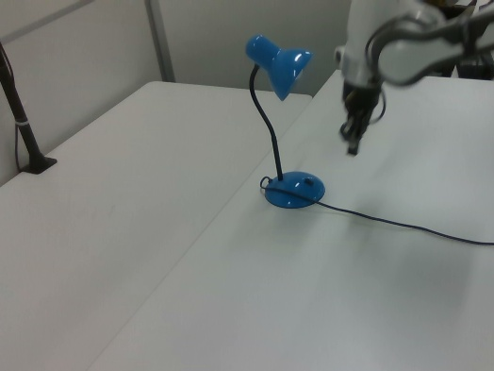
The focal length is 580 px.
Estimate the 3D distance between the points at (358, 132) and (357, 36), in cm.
21.2
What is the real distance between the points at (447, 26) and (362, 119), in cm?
30.0
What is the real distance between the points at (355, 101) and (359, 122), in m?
0.057
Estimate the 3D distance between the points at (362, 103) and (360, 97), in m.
0.013
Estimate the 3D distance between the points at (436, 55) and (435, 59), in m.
0.008
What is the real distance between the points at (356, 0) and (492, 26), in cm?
25.0
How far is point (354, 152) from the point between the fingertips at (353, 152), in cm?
1.2
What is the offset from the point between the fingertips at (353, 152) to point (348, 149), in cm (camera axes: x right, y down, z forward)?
-1.1, -0.4, -1.7
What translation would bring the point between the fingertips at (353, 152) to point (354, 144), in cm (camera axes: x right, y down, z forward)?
0.1, -1.2, -3.1
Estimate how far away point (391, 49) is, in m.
0.920
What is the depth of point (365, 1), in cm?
98.2
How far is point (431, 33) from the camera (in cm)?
89.4
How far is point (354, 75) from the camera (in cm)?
107.0
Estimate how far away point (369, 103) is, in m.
1.113
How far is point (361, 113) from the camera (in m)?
1.148
